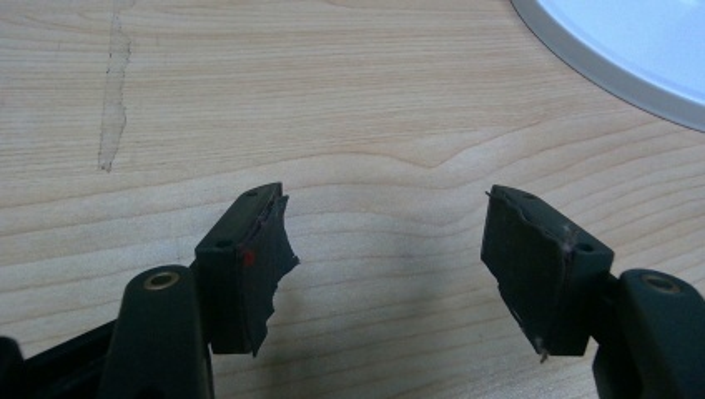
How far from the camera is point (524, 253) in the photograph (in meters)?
0.082

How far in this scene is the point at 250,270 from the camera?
0.233ft

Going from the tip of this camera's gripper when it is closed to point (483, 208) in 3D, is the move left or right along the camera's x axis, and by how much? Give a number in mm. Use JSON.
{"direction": "right", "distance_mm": 41}

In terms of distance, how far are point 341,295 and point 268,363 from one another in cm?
3.0

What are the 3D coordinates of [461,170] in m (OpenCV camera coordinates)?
(0.044, -0.012, 0.147)

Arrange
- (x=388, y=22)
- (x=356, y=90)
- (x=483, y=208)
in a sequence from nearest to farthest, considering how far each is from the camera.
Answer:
(x=483, y=208), (x=356, y=90), (x=388, y=22)

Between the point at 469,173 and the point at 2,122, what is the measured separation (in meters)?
0.185

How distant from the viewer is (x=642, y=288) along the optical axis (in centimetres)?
6.2

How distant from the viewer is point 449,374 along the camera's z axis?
0.110 meters

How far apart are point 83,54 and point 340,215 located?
0.138 metres

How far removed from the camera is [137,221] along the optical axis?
0.125m

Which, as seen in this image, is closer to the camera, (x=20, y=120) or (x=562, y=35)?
(x=20, y=120)

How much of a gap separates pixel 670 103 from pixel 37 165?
266 millimetres

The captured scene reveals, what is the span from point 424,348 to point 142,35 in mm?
182

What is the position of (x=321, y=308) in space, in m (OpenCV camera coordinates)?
(-0.010, 0.035, 0.117)

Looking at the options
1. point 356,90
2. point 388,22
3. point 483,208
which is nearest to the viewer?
point 483,208

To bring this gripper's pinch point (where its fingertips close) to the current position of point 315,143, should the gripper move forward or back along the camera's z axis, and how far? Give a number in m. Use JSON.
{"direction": "forward", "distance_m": 0.034}

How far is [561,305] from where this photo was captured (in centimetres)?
7.2

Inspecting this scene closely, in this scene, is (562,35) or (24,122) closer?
(24,122)

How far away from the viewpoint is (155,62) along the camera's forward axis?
16.1 centimetres

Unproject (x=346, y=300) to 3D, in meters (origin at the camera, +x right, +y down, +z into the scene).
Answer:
(-0.002, 0.033, 0.119)

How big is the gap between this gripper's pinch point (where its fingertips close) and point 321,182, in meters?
0.036

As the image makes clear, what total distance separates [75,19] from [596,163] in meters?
0.247

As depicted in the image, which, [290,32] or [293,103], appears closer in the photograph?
[293,103]

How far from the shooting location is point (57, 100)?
0.483ft

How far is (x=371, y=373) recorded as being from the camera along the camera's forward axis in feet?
0.357

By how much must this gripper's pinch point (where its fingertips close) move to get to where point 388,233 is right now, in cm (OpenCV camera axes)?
(0.3, 0.5, 1.7)
